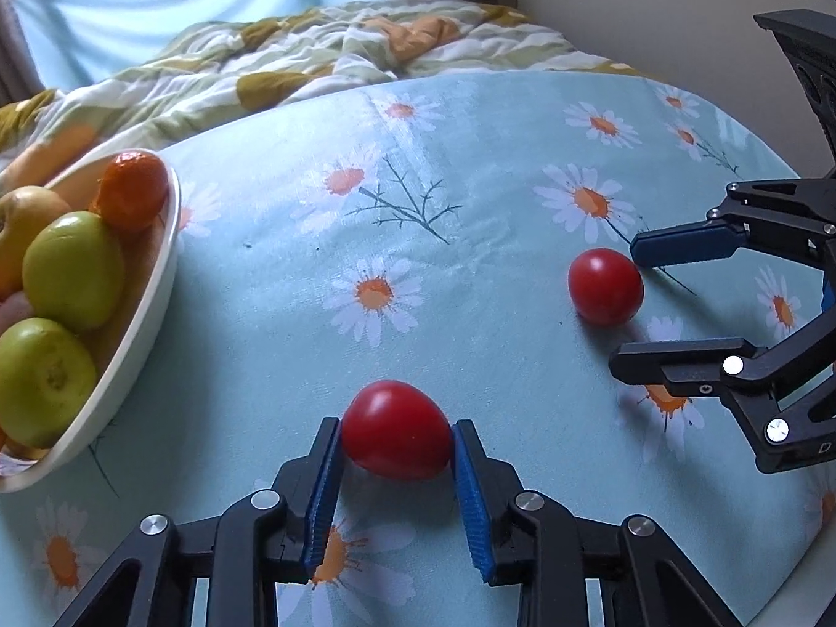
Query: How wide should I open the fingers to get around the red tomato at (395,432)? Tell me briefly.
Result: Close to 1.4 inches.
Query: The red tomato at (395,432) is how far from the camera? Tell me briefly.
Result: Somewhere near 4.1 inches.
